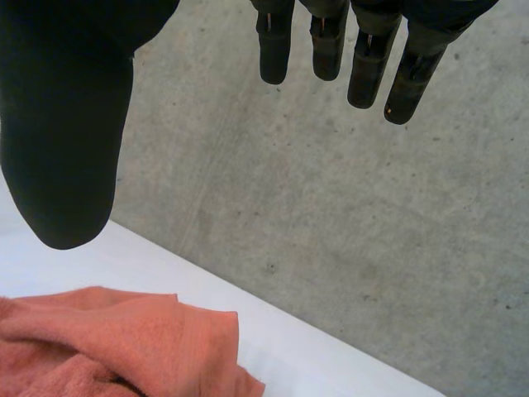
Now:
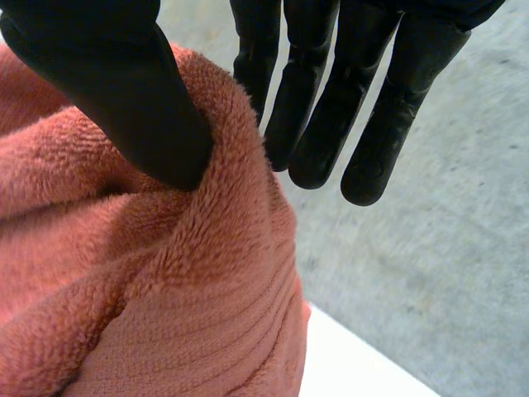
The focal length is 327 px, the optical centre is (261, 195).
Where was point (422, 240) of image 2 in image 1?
[369, 232]
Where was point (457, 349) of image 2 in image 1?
[410, 327]
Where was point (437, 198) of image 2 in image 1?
[377, 192]
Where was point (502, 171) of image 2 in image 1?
[429, 162]
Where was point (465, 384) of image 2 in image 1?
[420, 356]
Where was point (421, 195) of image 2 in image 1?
[363, 191]
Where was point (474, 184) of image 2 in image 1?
[407, 175]
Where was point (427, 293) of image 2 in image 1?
[379, 280]
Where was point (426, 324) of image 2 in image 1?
[382, 309]
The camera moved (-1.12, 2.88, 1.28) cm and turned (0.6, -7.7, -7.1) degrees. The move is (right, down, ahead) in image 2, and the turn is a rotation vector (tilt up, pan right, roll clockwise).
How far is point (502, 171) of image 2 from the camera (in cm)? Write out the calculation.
Same point in image 1: (429, 162)
Lens distortion: small
Without the rotation = (429, 162) rotated by (-0.6, 7.7, 7.1) degrees = (492, 188)
Disparity in y = 188 − 171 = 17 px
Pixels from centre = 188 − 195 = -7 px
Depth = (focal length × move down − pixels from centre × move ahead) / disparity = (327 × 2.88 − (-7) × 1.28) / 17 = (941.76 − (-8.96)) / 17 = 950.72 / 17 = 55.9 cm
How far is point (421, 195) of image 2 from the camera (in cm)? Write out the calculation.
Same point in image 1: (363, 191)
Lens distortion: small
Without the rotation = (363, 191) rotated by (-0.6, 7.7, 7.1) degrees = (413, 210)
Disparity in y = 210 − 195 = 15 px
Pixels from centre = 210 − 195 = 15 px
Depth = (focal length × move down − pixels from centre × move ahead) / disparity = (327 × 2.88 − 15 × 1.28) / 15 = (941.76 − 19.2) / 15 = 922.56 / 15 = 61.5 cm
